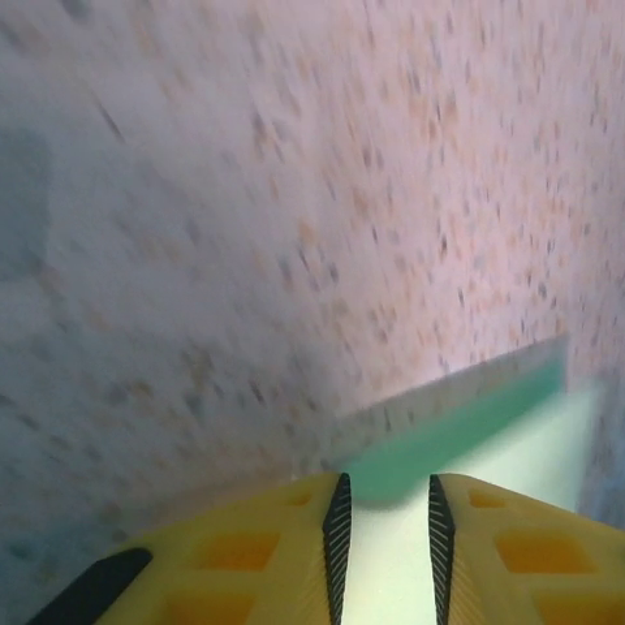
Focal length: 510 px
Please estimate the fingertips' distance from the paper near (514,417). 6.5 cm.
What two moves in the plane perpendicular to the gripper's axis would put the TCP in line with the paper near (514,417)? 3.6 cm to the right, 2.1 cm down.
